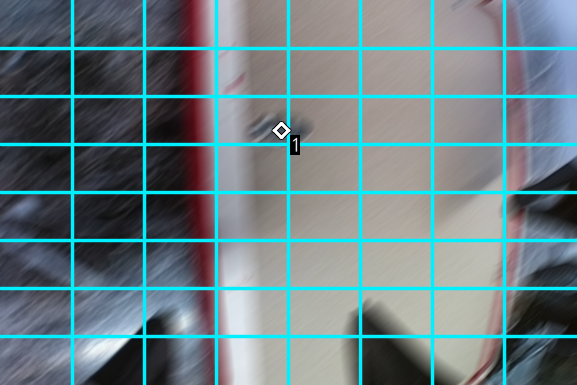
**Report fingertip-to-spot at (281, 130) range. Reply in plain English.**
Estimated at 8 centimeters.

